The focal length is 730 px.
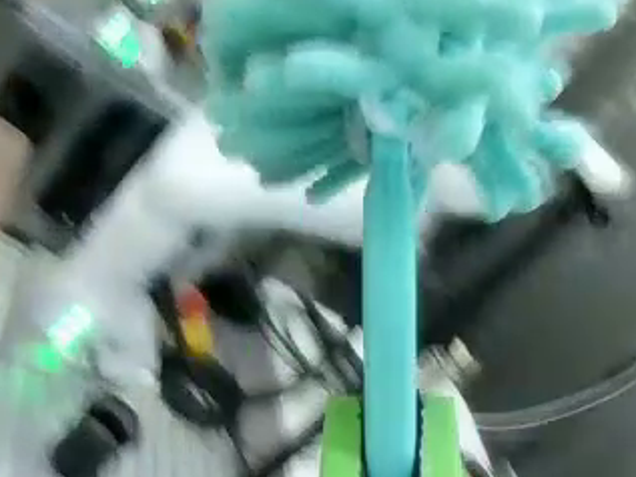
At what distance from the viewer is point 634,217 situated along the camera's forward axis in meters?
3.183

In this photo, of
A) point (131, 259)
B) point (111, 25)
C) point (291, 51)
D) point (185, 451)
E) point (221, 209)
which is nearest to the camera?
point (291, 51)

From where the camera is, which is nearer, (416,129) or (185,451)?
(416,129)

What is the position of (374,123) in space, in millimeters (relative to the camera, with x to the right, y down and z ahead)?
(10, -20, 124)

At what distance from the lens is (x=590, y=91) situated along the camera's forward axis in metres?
3.784

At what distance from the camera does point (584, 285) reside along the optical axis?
3223mm

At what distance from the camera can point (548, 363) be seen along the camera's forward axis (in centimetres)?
317.2

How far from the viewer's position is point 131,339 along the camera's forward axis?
40.18 inches

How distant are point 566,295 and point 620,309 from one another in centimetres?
31.8

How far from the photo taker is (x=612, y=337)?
2978 millimetres

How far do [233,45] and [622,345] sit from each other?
10.256 feet

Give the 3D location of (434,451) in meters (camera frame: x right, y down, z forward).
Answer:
(0.021, 0.039, 0.127)

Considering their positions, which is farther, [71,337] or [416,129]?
[71,337]

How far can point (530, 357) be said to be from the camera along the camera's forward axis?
3259mm

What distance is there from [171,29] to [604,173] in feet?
6.241

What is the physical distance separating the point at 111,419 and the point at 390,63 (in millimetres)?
836

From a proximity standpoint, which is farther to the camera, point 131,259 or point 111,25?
point 111,25

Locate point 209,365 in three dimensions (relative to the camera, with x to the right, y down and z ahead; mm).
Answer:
(-179, 210, 1178)

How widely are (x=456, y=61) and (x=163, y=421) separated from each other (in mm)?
1013

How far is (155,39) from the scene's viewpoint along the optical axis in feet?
6.587

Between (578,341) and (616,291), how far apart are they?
28.6cm

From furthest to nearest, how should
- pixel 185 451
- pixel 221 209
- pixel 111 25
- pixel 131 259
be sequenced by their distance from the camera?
pixel 111 25 → pixel 185 451 → pixel 131 259 → pixel 221 209

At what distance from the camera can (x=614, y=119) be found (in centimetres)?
357.0
